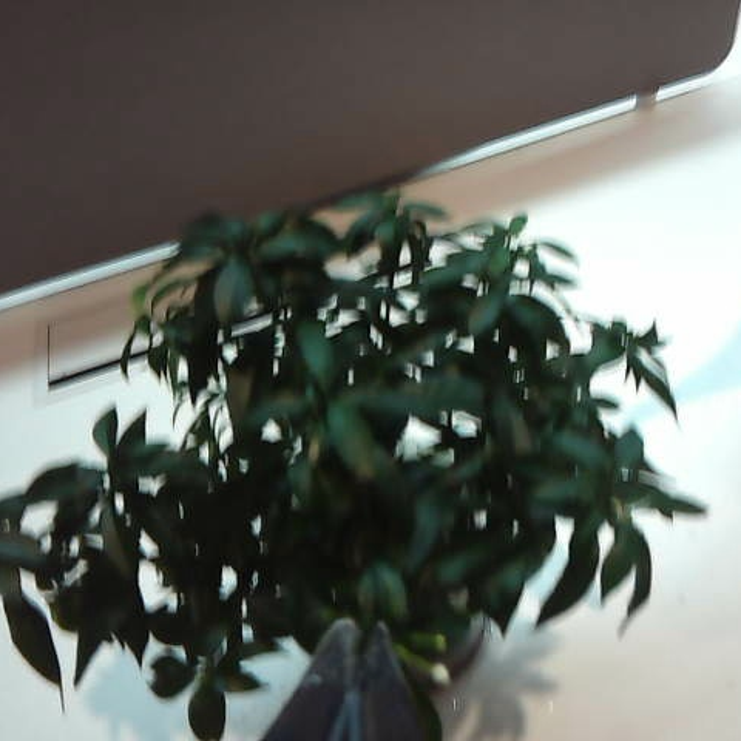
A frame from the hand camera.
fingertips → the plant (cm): 11.4
